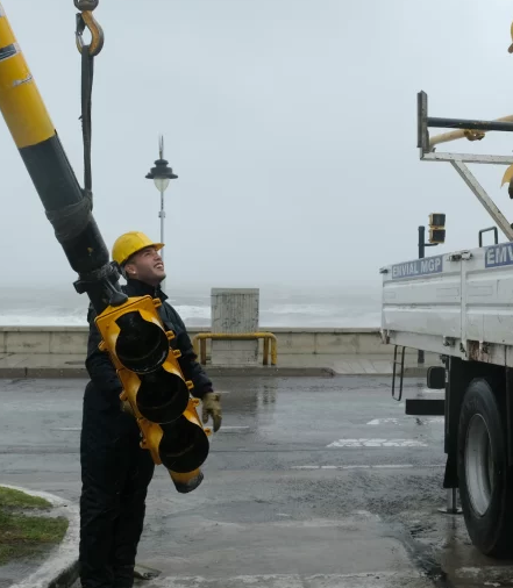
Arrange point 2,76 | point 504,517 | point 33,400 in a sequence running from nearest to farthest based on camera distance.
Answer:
point 2,76, point 504,517, point 33,400

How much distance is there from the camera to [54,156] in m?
4.42

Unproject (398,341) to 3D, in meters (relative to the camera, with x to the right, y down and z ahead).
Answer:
(1.17, 0.39, 7.84)

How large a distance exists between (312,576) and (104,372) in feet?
5.96

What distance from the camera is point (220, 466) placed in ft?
29.5

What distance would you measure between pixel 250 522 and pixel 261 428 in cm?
455

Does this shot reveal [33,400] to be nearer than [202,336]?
Yes

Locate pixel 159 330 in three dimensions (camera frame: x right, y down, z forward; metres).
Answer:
(-0.44, 0.17, 4.30)

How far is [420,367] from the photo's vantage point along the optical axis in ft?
57.1

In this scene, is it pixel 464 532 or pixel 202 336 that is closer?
pixel 464 532

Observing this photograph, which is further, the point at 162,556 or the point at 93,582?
the point at 162,556

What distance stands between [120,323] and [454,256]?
267 cm

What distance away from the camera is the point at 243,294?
1796 centimetres

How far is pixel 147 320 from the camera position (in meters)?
4.32

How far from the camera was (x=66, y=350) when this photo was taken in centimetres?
2009

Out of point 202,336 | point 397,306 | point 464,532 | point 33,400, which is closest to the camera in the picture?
point 464,532

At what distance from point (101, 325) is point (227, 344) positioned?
44.9 ft

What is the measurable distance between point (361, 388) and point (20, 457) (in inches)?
274

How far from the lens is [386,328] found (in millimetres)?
8211

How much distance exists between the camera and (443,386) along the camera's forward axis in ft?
23.4

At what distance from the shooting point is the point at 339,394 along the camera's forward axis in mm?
14634

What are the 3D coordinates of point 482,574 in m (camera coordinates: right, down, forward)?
(1.29, 1.61, 5.46)

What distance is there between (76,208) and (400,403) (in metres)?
9.79
